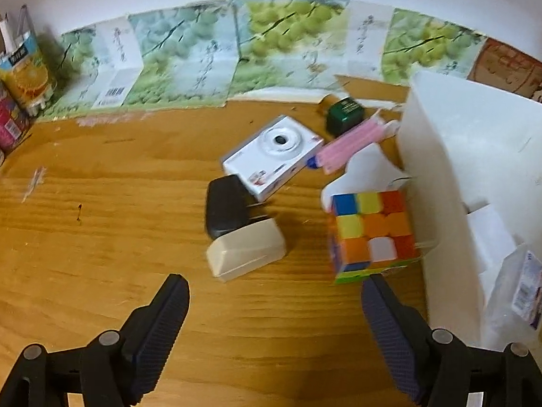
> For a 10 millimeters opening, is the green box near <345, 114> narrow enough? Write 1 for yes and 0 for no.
0
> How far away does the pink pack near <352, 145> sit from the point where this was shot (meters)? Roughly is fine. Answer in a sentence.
Along the camera's viewing axis, the pink pack near <352, 145> is 0.28 meters out.
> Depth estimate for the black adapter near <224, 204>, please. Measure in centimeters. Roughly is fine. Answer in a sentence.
In camera coordinates, the black adapter near <224, 204> has a depth of 24 centimeters.
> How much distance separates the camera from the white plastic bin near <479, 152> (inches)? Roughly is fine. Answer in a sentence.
The camera is separated from the white plastic bin near <479, 152> by 12 inches.
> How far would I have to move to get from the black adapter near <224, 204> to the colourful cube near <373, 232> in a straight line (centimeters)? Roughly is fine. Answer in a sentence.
The straight-line distance between the black adapter near <224, 204> and the colourful cube near <373, 232> is 12 centimeters.
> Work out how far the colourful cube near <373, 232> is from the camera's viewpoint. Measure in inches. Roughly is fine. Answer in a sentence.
The camera is separated from the colourful cube near <373, 232> by 8 inches.
